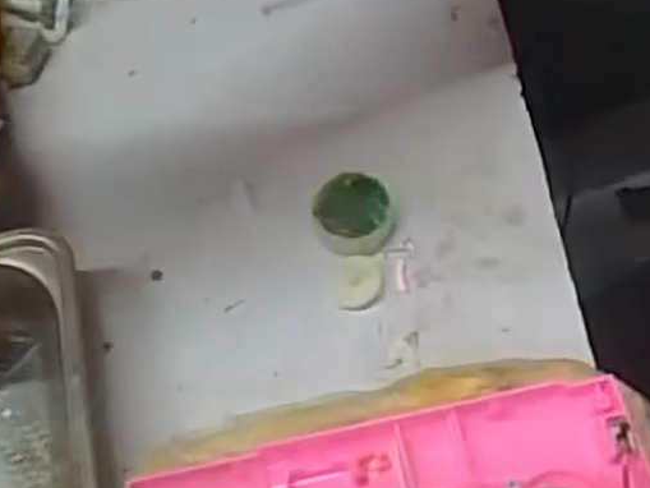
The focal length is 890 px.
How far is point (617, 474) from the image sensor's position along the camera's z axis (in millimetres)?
294

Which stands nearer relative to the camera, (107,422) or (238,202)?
(107,422)

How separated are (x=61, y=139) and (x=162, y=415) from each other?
14.2 centimetres

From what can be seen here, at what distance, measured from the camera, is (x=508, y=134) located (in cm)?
40.5

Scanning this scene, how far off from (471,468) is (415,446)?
0.019m

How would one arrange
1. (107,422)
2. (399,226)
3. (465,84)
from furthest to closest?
1. (465,84)
2. (399,226)
3. (107,422)

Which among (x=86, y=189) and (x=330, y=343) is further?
(x=86, y=189)

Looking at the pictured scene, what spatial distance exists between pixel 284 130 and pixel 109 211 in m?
0.086

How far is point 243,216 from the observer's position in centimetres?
38.1

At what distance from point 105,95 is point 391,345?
0.186 metres

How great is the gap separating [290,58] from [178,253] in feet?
0.380

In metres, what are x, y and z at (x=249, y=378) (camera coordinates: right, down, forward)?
(-0.030, 0.052, 0.351)

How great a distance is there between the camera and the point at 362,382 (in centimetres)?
34.8

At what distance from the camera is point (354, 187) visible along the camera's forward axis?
0.371 meters

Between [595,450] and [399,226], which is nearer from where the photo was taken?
[595,450]

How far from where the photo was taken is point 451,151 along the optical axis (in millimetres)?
400

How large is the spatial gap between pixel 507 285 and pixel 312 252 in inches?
3.20

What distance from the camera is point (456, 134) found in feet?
1.327

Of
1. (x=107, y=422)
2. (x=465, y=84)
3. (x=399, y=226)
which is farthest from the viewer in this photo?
(x=465, y=84)

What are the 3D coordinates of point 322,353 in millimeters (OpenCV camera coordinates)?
(-1, 43, 355)

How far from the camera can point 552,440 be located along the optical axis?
0.300m

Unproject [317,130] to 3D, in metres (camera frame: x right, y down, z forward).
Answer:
(-0.004, -0.052, 0.404)

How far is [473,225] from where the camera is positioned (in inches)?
15.03
